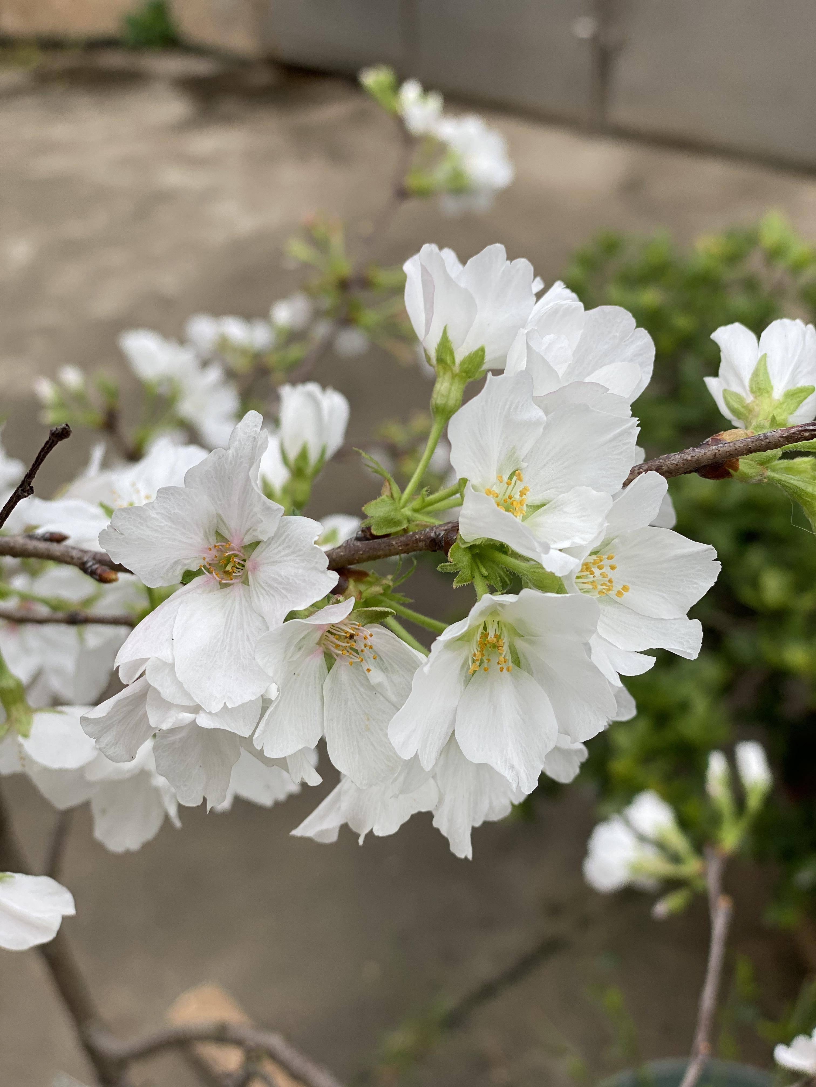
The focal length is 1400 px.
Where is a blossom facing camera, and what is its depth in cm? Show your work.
Location: (227, 566)
Edges: (206, 710), (249, 412)
Apparent size = √((249 − 206)² + (710 − 412)²) = 301 px
Actual size ≈ 3.9 cm
Depth = focal length × actual size / apparent size = 1400 × 3.9 / 301 = 18.1 cm
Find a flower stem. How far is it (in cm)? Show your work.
Location: (423, 460)
Edges: (403, 505), (443, 419)
Apparent size = √((443 − 403)² + (505 − 419)²) = 95 px
Actual size ≈ 1.4 cm
Depth = focal length × actual size / apparent size = 1400 × 1.4 / 95 = 20.6 cm
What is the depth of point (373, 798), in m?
0.19
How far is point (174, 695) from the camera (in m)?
0.18
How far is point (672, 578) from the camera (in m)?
0.19
